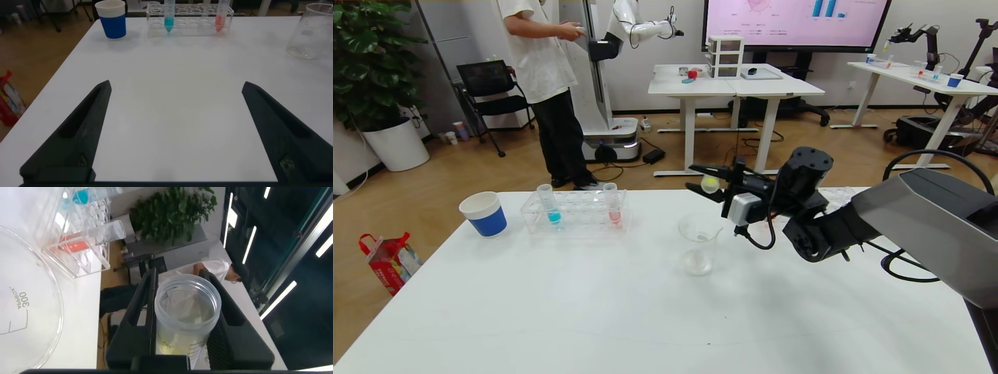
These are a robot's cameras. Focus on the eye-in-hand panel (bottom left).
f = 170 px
The surface at (72, 219) is how far from the camera?
A) 0.13 meters
B) 0.37 meters
C) 0.08 meters
D) 0.22 meters
Answer: B) 0.37 meters
The surface at (250, 224) is how far from the camera?
A) 0.93 meters
B) 4.15 meters
C) 1.96 meters
D) 0.44 meters
Answer: B) 4.15 meters
The surface at (146, 244) is how far from the camera?
A) 2.05 meters
B) 3.46 meters
Answer: B) 3.46 meters
The surface at (302, 325) is how far from the camera?
A) 3.77 meters
B) 11.86 meters
C) 6.69 meters
D) 2.13 meters
Answer: A) 3.77 meters
The surface at (47, 210) is how far from the camera?
A) 0.30 meters
B) 0.21 meters
C) 0.15 meters
D) 0.11 meters
Answer: A) 0.30 meters
The surface at (258, 251) is how far from the camera?
A) 4.21 meters
B) 8.12 meters
Answer: A) 4.21 meters
Please determine how far apart the surface at (146, 244) and the surface at (72, 219) are.
A) 6.12 meters
B) 3.17 meters
C) 1.64 meters
D) 11.83 meters
Answer: B) 3.17 meters
Let me check the distance from the surface at (302, 325) to the surface at (241, 195).
A) 9.91 meters
B) 3.30 meters
C) 5.71 meters
Answer: B) 3.30 meters
